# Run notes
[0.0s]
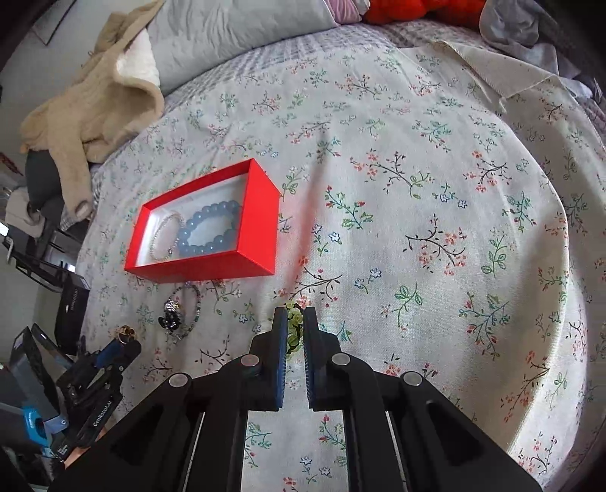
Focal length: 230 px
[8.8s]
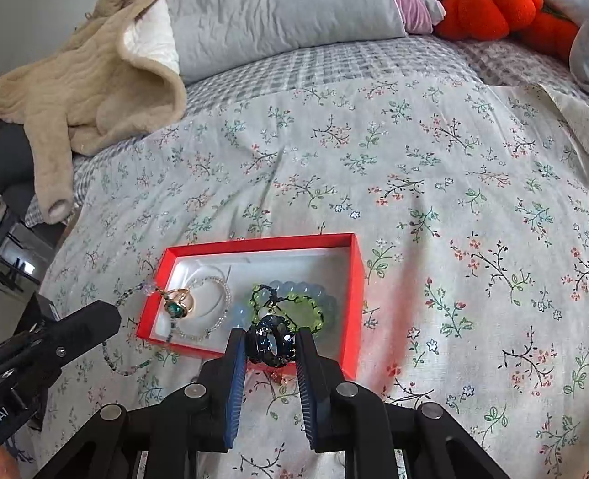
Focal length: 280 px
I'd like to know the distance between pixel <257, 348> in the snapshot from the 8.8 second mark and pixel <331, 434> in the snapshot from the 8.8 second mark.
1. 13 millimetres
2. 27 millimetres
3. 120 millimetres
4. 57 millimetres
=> 4.
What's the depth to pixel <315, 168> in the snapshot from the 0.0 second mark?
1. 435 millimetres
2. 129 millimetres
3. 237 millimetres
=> 3.
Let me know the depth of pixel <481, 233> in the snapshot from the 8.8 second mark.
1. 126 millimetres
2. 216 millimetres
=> 2.
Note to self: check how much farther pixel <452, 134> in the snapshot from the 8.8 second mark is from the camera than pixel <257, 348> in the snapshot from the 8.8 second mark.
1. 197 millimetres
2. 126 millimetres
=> 1.
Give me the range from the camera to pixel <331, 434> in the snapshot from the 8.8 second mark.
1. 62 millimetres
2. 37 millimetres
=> 1.
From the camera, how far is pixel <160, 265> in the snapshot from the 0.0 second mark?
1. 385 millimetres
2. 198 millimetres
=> 2.
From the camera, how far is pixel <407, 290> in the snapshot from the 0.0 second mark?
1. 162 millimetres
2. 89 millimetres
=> 1.
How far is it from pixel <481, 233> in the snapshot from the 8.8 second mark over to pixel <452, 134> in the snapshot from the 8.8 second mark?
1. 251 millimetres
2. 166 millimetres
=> 2.
